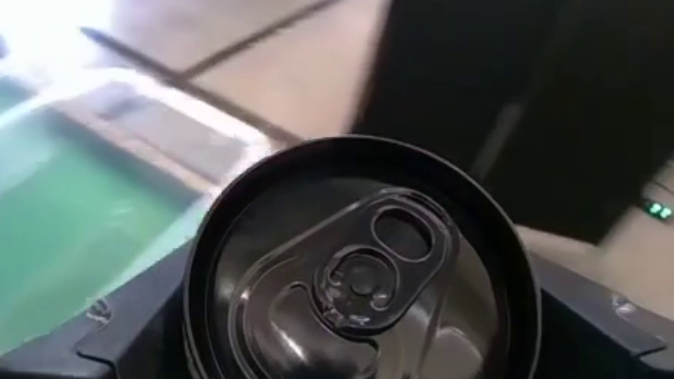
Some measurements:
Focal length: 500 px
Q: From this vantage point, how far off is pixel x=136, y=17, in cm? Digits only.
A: 241.4
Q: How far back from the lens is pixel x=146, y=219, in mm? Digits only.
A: 518
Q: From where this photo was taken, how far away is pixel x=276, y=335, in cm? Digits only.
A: 8.4
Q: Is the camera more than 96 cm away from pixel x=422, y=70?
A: Yes.
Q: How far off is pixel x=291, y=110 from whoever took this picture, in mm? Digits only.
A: 2220
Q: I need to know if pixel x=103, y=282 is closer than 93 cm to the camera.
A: Yes.
